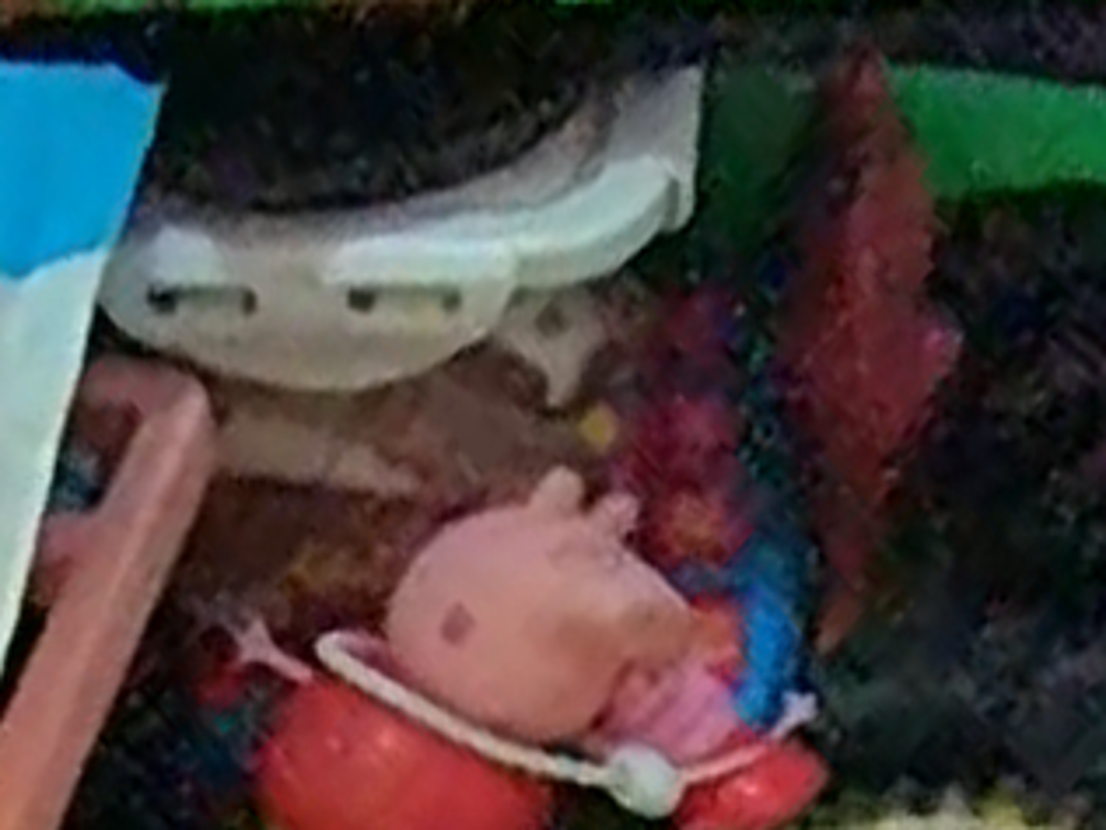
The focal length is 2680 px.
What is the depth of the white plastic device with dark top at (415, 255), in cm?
41.1
